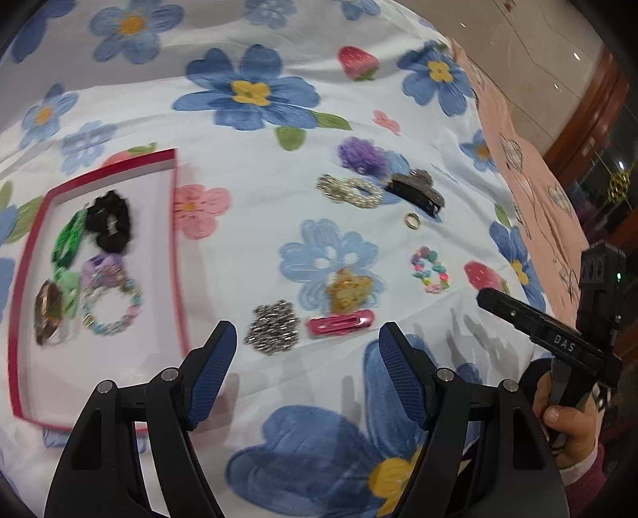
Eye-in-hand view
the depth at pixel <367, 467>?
around 13.5cm

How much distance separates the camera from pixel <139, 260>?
around 19.2cm

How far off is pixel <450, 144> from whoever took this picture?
around 50.6cm

